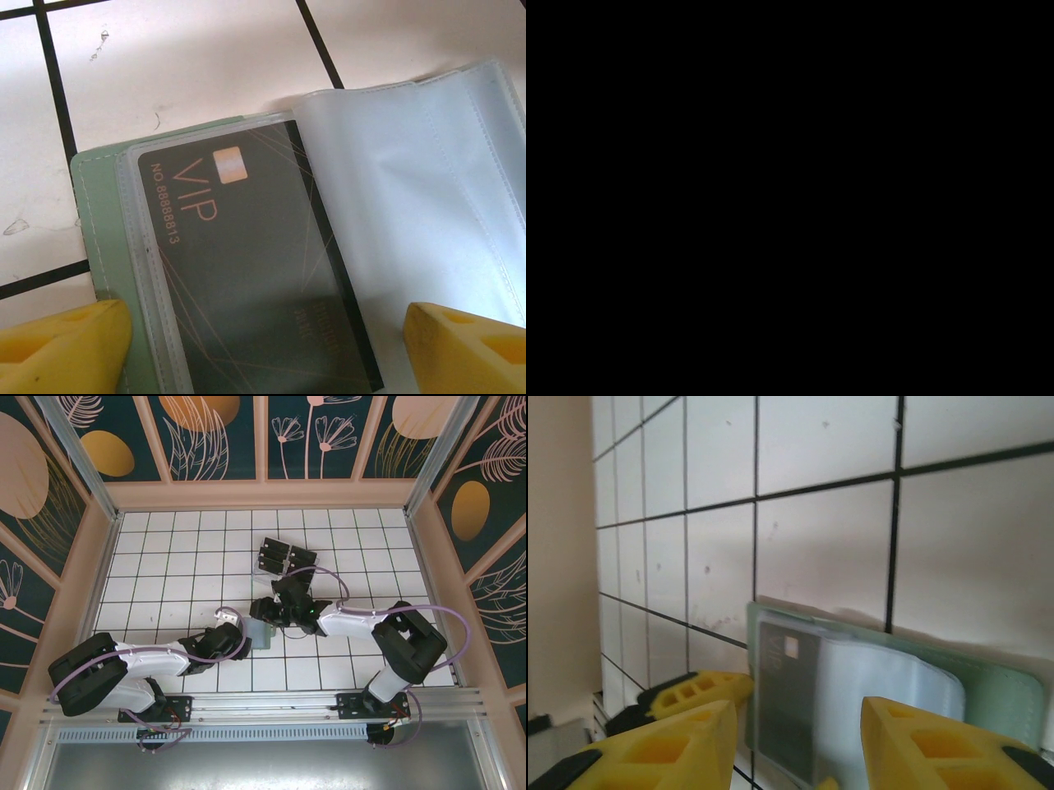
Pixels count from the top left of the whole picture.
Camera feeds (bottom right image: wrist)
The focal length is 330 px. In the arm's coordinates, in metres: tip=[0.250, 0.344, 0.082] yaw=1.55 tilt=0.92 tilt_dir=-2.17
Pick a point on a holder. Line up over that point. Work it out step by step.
Holder: at (1004, 684)
Where the gripper would land: (909, 674)
Error right in the image ≈ 0.034 m
Error up in the image ≈ 0.003 m
Image right, in the arm's axes = (cos(yaw), sin(yaw)) = (cos(1.55), sin(1.55)) = (0.021, 1.000)
Image up, in the arm's axes = (-sin(yaw), cos(yaw)) = (-1.000, 0.021)
Move = error right × image right + error up × image up = 0.034 × (0.021, 1.000) + 0.003 × (-1.000, 0.021) = (-0.002, 0.034) m
Target = tip + move = (0.250, 0.344) + (-0.002, 0.034) = (0.248, 0.378) m
Length of the move = √((-0.002)² + 0.034²) = 0.034 m
Already lined up (within 0.02 m)? 0.034 ≥ 0.02, so no
